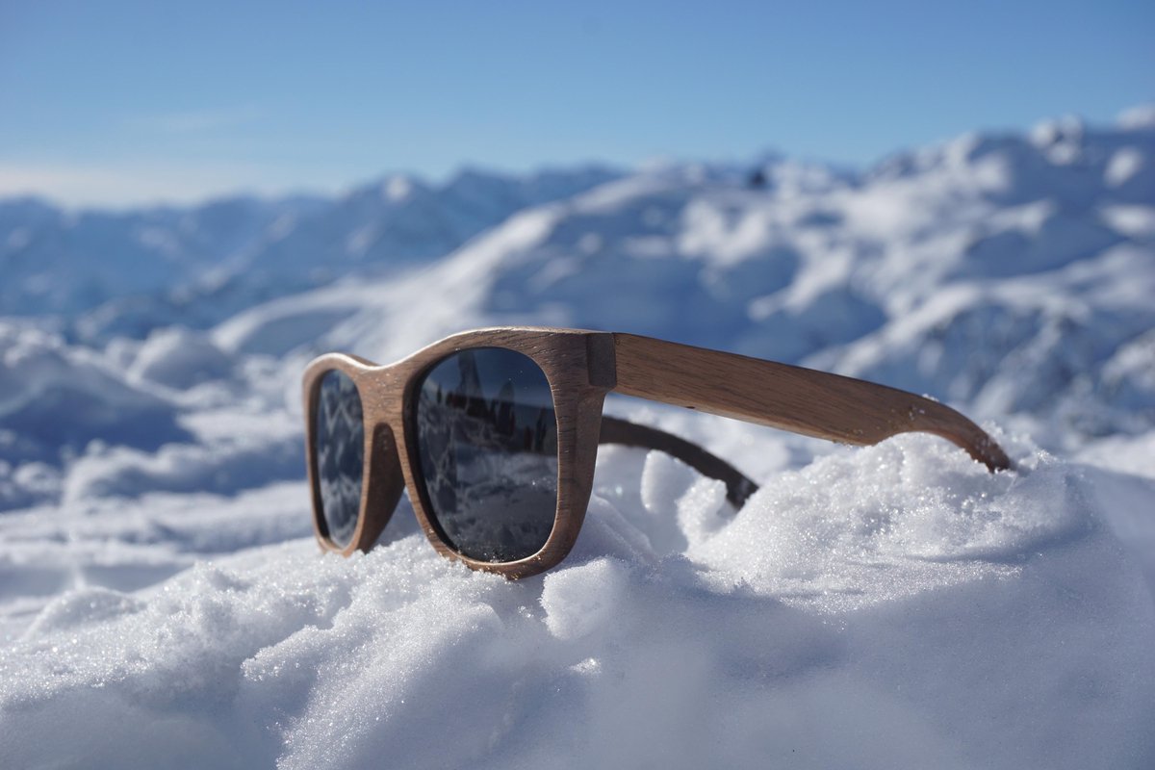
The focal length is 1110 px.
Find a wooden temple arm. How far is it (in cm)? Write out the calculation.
Pixel: (790, 396)
Endpoints: (617, 362), (1009, 458)
Apparent size = sqrt((1009 - 617)^2 + (458 - 362)^2) = 404 px
Actual size: about 8.9 cm
Depth = focal length * actual size / apparent size = 1110 * 8.9 / 404 = 24.5 cm
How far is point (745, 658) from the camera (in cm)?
21.2
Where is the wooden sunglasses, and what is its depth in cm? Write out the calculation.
Pixel: (552, 432)
Endpoints: (310, 455), (968, 421)
Apparent size = sqrt((968 - 310)^2 + (455 - 421)^2) = 659 px
Actual size: about 15.1 cm
Depth = focal length * actual size / apparent size = 1110 * 15.1 / 659 = 25.4 cm
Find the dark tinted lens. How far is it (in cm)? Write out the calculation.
Pixel: (489, 453)
Endpoints: (477, 350), (502, 560)
Apparent size = sqrt((502 - 477)^2 + (560 - 350)^2) = 211 px
Actual size: about 4.8 cm
Depth = focal length * actual size / apparent size = 1110 * 4.8 / 211 = 25.3 cm
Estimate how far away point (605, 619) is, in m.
0.215
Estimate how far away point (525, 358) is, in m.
0.242
